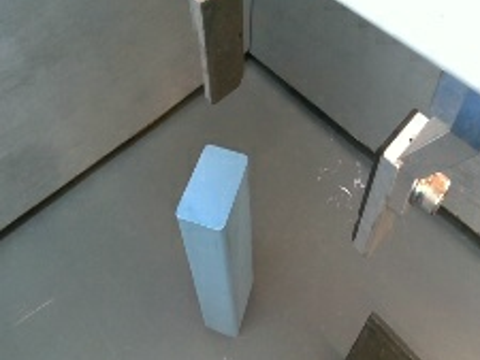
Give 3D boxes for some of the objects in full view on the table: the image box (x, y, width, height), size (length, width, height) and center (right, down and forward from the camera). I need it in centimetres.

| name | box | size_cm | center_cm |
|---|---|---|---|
| blue rectangular block | [177, 145, 77, 192] | [4.1, 2.9, 10.0] | [-1.0, 4.3, 21.0] |

